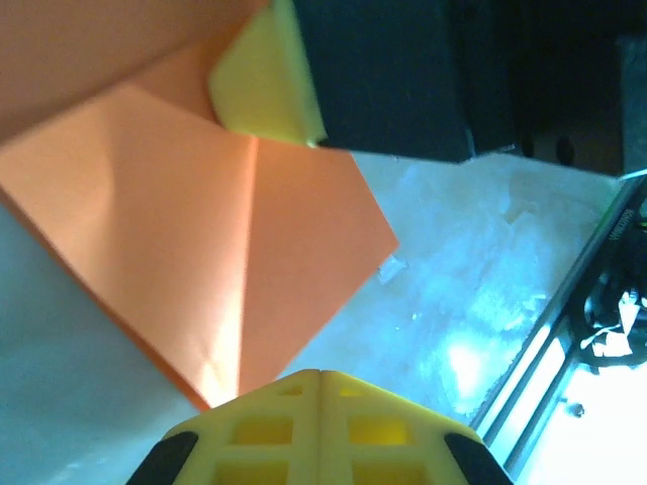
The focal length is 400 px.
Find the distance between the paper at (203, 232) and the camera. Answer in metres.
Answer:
around 0.117 m
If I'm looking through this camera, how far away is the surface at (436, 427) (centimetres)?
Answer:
around 6.6 cm
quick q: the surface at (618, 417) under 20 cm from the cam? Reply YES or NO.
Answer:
NO
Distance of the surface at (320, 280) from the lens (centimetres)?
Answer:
around 14.4 cm
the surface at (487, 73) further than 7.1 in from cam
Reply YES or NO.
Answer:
NO
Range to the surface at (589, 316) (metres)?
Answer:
around 0.266 m
